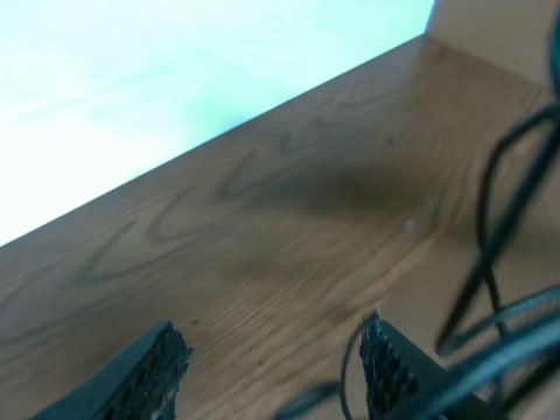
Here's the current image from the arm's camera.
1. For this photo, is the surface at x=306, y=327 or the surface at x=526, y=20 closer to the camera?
surface at x=306, y=327
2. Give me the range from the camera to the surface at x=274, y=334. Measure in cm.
39.2
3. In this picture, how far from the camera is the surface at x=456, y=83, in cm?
77.0
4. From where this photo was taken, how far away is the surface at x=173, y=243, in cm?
45.7
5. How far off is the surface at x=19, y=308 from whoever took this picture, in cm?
38.7
